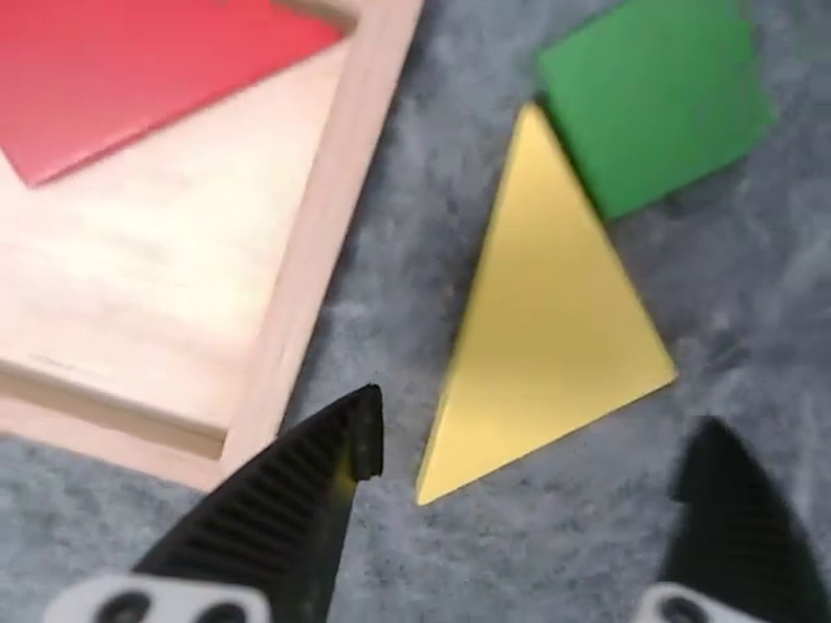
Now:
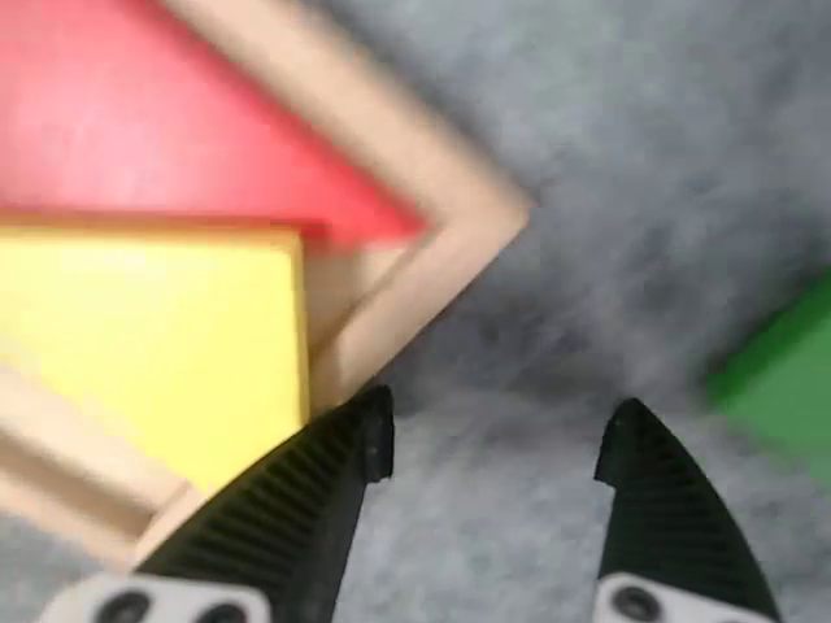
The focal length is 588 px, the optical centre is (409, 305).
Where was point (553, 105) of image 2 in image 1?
out of view
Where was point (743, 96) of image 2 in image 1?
out of view
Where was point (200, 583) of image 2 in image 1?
on the gripper
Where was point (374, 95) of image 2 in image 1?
out of view
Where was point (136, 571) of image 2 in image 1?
on the gripper
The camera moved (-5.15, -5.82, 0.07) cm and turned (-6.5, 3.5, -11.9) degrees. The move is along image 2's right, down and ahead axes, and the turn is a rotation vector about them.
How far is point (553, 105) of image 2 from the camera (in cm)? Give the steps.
In image 1: out of view, so can't triangulate
Estimated depth ≈ 10.3 cm
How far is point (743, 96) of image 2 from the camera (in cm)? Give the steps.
In image 1: out of view, so can't triangulate
Estimated depth ≈ 10.2 cm
